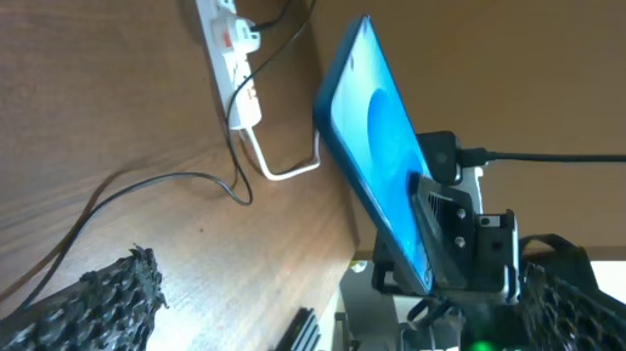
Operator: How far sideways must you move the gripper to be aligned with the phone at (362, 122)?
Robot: right: 0.7 cm
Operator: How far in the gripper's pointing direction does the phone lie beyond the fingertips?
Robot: 9.4 cm
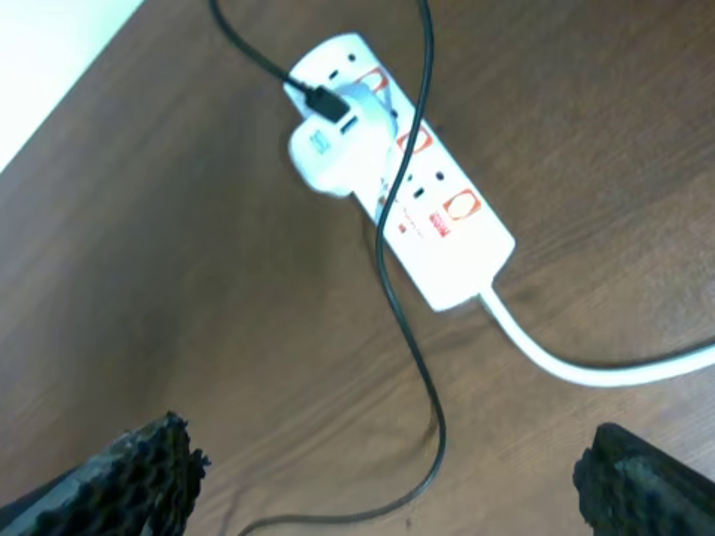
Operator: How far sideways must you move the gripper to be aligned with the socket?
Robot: right: 3.4 cm
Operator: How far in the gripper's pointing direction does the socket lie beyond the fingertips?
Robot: 21.9 cm
